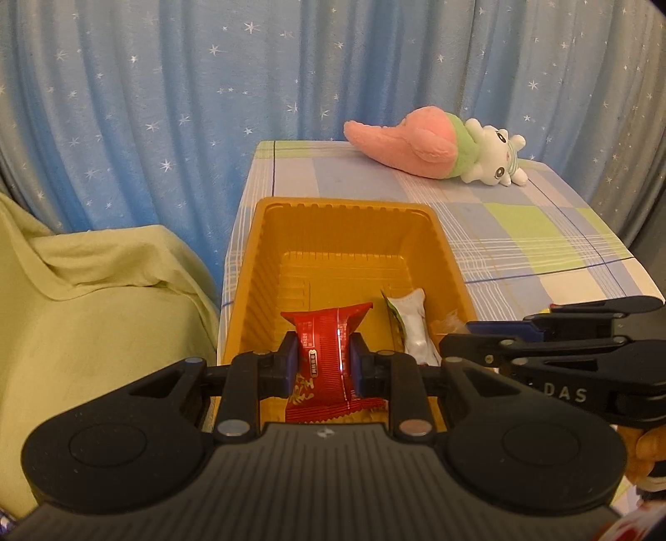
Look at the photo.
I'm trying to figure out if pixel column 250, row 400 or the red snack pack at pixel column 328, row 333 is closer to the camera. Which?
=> Pixel column 250, row 400 is nearer the lens.
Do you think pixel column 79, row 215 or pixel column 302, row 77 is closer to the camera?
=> Pixel column 302, row 77 is nearer.
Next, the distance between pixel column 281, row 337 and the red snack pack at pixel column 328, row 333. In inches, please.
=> The distance is about 6.6 in.
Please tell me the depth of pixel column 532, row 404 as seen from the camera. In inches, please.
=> Roughly 2.3 in from the viewpoint.
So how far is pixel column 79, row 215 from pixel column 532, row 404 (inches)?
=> Roughly 42.7 in in a straight line.
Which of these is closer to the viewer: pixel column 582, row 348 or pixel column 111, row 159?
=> Pixel column 582, row 348 is nearer.
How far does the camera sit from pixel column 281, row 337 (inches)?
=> Estimated at 11.9 in.
